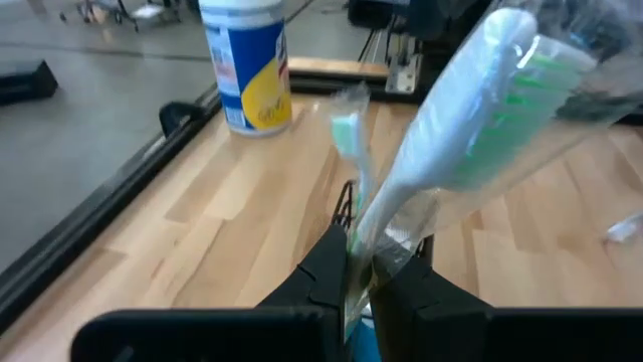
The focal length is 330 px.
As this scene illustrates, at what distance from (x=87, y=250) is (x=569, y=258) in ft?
1.62

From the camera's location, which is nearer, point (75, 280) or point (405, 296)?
point (405, 296)

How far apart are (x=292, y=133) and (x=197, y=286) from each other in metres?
0.27

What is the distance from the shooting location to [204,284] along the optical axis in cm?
30.3

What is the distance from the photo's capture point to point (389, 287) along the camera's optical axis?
73 millimetres

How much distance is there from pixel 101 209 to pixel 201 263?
135 millimetres

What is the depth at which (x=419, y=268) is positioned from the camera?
7.5cm

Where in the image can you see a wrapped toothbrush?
(457,131)

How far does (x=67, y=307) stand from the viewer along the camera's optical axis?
285mm

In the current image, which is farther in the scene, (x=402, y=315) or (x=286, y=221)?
(x=286, y=221)

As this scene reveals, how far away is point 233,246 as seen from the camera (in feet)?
1.12

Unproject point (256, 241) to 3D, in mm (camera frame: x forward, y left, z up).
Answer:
(345, 72, -61)

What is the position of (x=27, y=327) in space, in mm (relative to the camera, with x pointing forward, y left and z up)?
(270, 248, -119)

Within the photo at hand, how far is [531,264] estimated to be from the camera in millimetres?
326

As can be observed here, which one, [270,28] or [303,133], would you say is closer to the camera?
[270,28]

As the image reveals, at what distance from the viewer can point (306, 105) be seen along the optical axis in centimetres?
56.4

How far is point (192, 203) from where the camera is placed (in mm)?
393

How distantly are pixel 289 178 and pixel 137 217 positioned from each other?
0.18m
